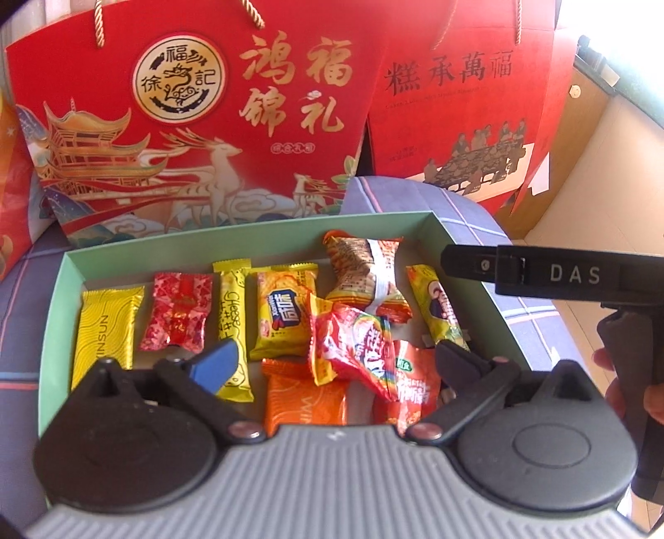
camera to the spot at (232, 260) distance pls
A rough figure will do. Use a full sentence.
The spot at (232, 260) has a depth from the camera of 28 centimetres.

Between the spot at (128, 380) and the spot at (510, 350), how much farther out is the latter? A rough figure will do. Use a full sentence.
Relative to the camera, the spot at (510, 350) is deeper than the spot at (128, 380) by 16 centimetres.

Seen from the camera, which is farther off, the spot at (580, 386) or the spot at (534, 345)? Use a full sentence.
Of the two, the spot at (580, 386) and the spot at (534, 345), the farther is the spot at (534, 345).

